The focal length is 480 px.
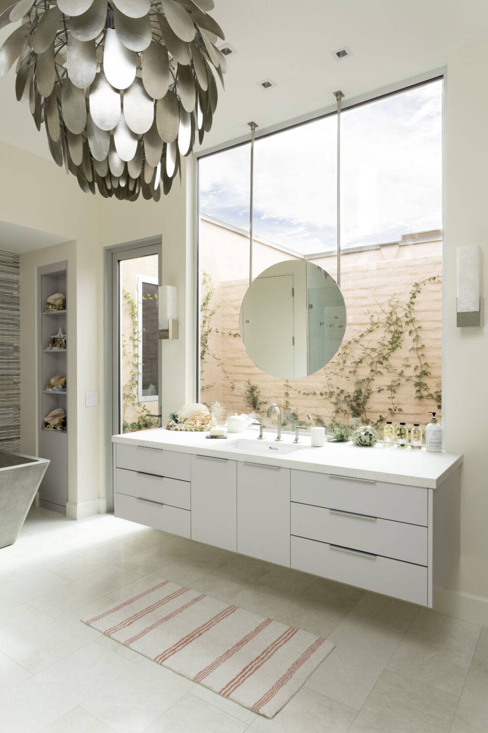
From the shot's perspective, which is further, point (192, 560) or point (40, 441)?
point (40, 441)

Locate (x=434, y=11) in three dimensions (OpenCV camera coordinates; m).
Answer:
(0.89, -1.65, 2.23)

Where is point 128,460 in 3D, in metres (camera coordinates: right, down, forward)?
(-0.77, 0.63, 3.19)

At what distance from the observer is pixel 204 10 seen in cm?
142

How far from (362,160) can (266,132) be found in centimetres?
82

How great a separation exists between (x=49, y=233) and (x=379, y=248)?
2638 mm

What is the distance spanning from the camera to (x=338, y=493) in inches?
90.1

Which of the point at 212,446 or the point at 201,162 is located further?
the point at 201,162

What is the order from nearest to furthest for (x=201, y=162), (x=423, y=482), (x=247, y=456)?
1. (x=423, y=482)
2. (x=247, y=456)
3. (x=201, y=162)

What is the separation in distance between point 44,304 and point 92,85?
344 cm

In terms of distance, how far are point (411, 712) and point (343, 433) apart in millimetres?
1461

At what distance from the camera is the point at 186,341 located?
3699 millimetres

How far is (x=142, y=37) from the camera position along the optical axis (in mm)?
1223

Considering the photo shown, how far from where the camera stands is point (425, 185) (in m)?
2.74

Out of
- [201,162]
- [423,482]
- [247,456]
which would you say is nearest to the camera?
[423,482]

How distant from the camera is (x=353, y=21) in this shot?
7.55ft

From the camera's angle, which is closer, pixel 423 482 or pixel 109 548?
pixel 423 482

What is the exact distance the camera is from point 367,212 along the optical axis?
2.95 m

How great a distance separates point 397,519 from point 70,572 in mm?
2113

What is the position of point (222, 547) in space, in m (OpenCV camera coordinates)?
(-0.13, 1.04, 2.75)

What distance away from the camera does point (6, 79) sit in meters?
2.69

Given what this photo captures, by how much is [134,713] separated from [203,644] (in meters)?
0.48

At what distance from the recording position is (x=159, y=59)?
51.9 inches
